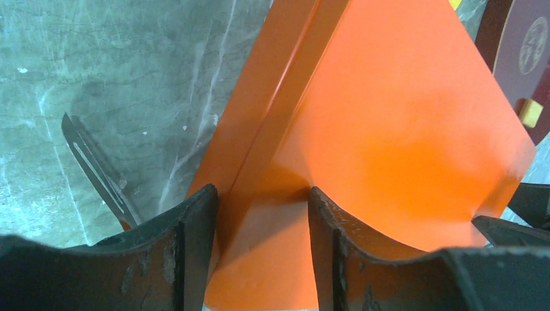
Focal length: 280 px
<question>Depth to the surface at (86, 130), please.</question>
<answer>14.7 centimeters</answer>
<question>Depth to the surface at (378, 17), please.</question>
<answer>12.8 centimeters</answer>
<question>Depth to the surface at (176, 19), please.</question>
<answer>15.2 centimeters</answer>
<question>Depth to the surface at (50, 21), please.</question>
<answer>12.7 centimeters</answer>
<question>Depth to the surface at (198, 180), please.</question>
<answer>17.3 centimeters</answer>
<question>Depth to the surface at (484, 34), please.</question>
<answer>29.6 centimeters</answer>
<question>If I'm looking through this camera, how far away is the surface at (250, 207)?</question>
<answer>12.7 centimeters</answer>
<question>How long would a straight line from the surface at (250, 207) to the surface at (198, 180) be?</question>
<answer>5.9 centimeters</answer>
